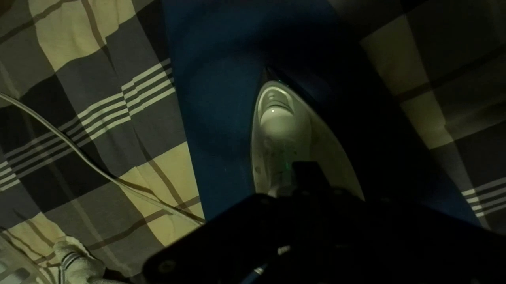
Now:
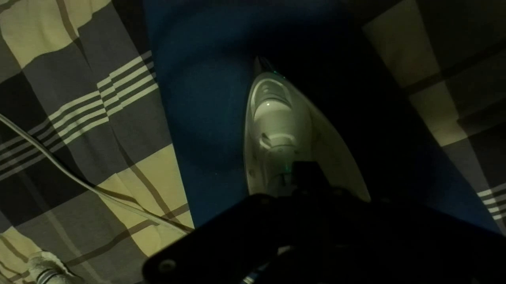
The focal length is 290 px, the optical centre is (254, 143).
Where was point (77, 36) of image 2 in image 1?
[105, 44]
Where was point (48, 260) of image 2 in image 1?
[72, 244]
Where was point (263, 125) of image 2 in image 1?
[267, 129]
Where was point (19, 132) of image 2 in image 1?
[50, 127]
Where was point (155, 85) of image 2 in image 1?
[173, 89]
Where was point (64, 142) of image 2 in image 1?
[90, 137]
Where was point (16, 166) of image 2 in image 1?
[47, 158]
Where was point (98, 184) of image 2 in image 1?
[119, 176]
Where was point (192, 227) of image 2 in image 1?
[203, 217]
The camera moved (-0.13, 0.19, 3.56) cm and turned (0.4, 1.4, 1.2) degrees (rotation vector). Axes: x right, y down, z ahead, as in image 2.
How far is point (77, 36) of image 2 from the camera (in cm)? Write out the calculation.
Same point in image 1: (105, 44)
Lens distortion: small
Without the rotation = (105, 44) rotated by (-0.4, -1.4, -1.2) degrees = (94, 48)
Parallax in x = 94 - 77 = 17 px
Pixels from centre = 94 - 254 = -160 px
Depth = (focal length * move right - pixels from centre * move ahead) / parallax = (290 * (-0.13) - (-160) * 3.56) / 17 = (-37.7 - (-569.6)) / 17 = 531.9 / 17 = 31.3 cm
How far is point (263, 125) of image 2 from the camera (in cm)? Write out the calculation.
Same point in image 1: (267, 129)
Lens distortion: small
Without the rotation = (267, 129) rotated by (-0.4, -1.4, -1.2) degrees = (260, 131)
Parallax in y = 131 - 125 = 6 px, too small to triangulate
Estimated depth ~ 21.1 cm
